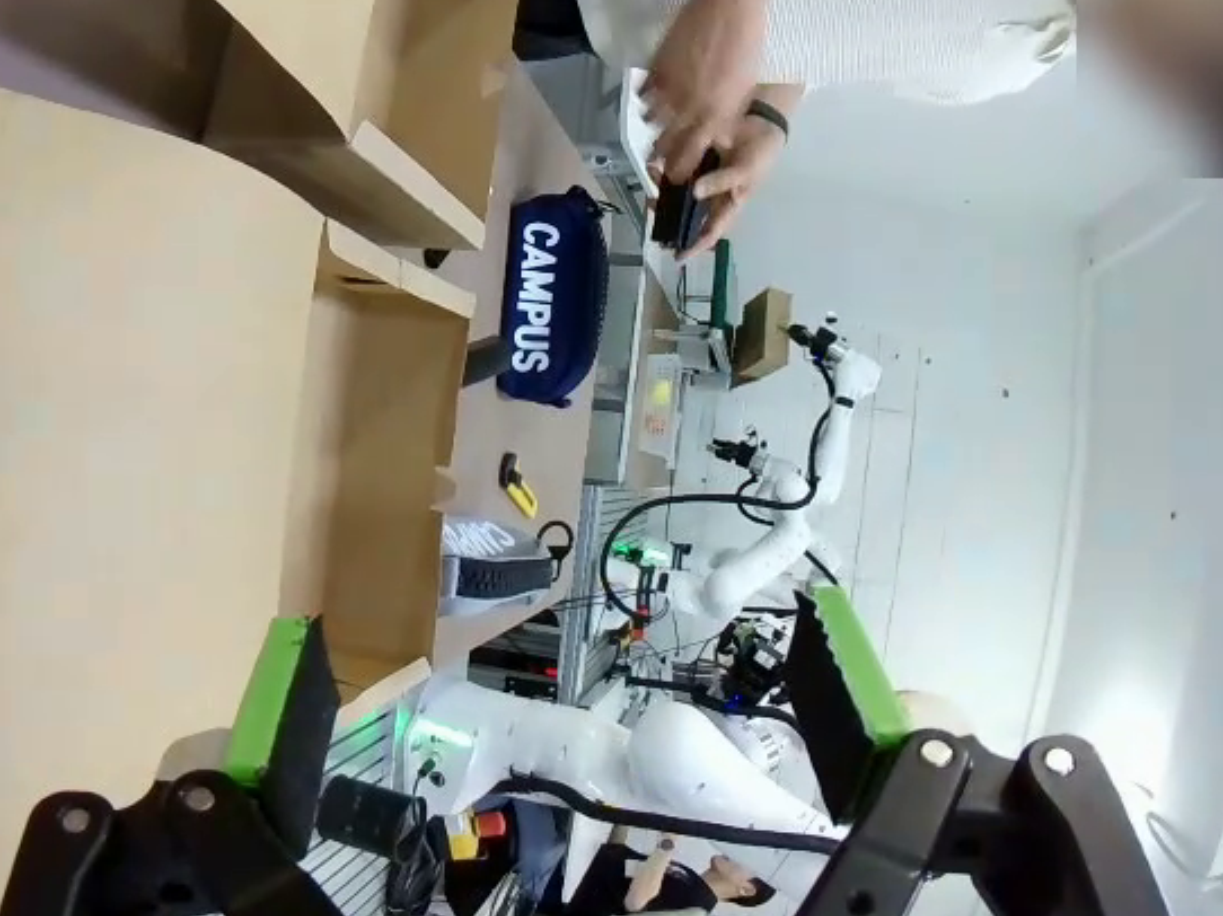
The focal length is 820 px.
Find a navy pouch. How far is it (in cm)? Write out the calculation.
Pixel: (553, 298)
Edge pixels: (545, 403), (564, 192)
Apparent span = sqrt((564 - 545)**2 + (403 - 192)**2) = 212 px
Real span ~ 21.4 cm
Depth = focal length * real span / apparent span = 820 * 21.4 / 212 = 82.8 cm
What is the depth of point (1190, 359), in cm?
210.9
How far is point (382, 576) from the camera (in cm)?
51.8
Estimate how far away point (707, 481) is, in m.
3.40
